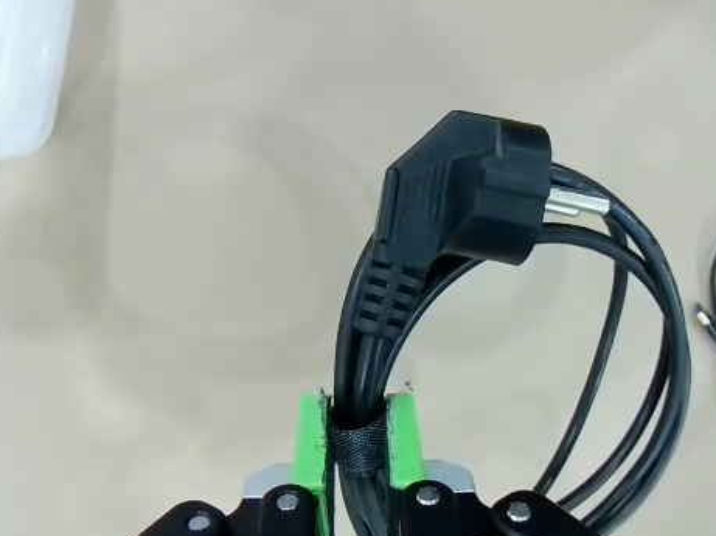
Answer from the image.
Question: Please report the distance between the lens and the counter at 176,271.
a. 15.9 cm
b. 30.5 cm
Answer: b

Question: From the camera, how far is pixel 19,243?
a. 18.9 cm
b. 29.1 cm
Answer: b

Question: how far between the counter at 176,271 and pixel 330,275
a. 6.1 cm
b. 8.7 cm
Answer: b

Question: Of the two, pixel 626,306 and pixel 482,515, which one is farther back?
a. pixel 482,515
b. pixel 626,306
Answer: b

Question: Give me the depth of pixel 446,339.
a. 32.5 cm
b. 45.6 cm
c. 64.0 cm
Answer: a

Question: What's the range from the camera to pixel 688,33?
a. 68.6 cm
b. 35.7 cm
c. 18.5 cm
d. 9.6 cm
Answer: b

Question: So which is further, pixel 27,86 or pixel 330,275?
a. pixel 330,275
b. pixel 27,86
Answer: a

